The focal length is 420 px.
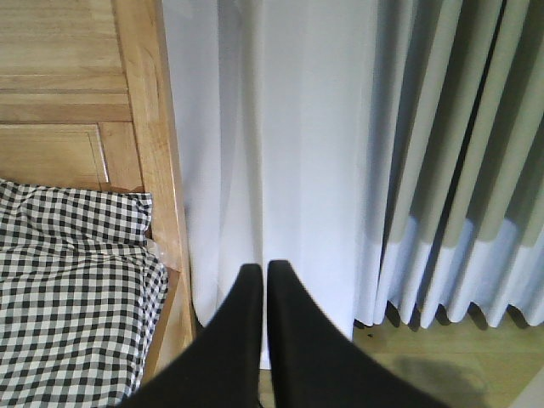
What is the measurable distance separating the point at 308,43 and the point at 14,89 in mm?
537

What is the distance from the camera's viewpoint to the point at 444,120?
3.310ft

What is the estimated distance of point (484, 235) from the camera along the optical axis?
1.134m

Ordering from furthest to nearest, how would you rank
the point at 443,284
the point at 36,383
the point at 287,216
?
the point at 443,284 → the point at 287,216 → the point at 36,383

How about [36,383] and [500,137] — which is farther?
[500,137]

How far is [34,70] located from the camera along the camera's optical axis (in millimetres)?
723

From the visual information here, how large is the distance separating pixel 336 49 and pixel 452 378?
942 mm

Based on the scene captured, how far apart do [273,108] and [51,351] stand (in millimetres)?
552

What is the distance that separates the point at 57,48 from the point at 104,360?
1.654 feet

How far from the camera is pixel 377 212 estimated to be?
1.073 metres

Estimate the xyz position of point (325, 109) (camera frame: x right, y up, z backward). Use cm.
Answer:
(13.0, 15.9, -86.5)

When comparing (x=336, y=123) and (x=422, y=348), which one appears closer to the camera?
(x=336, y=123)

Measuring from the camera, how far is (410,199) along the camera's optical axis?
3.513 feet

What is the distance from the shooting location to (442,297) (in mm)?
1295

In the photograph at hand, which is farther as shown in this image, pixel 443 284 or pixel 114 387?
pixel 443 284

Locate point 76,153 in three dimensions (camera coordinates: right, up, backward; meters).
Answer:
(-0.352, 0.063, -0.800)

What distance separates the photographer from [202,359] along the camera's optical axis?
7.2 centimetres

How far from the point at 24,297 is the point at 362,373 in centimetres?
70.3

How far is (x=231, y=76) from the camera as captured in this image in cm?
86.5

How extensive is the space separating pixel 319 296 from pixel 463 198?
43.5cm

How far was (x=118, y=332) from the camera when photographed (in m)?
0.627

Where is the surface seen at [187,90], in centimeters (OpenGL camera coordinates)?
(-15.5, 19.8, -86.6)

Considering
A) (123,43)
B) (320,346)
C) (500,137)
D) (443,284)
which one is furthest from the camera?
(443,284)
